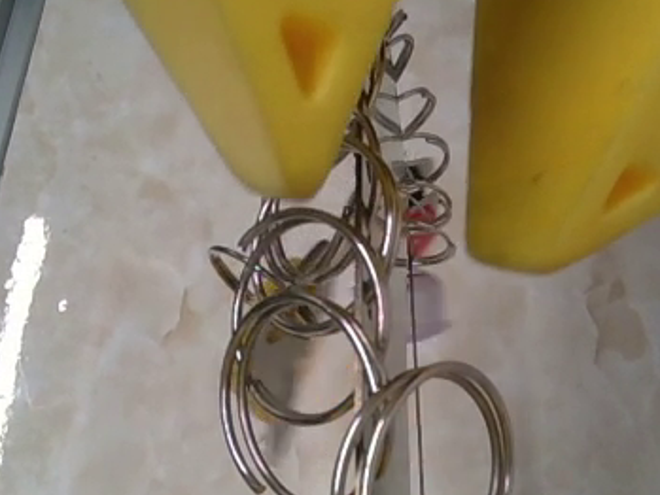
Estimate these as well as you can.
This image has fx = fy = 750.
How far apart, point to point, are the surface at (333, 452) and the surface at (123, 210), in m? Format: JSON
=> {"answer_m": 0.138}
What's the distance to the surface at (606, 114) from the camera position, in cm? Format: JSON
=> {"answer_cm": 7.6}
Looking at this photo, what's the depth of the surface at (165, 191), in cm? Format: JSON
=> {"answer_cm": 33.6}
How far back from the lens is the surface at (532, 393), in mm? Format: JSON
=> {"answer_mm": 312}
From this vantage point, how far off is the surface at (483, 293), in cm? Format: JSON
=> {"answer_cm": 33.1}
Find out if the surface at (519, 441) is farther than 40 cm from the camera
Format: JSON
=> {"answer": false}
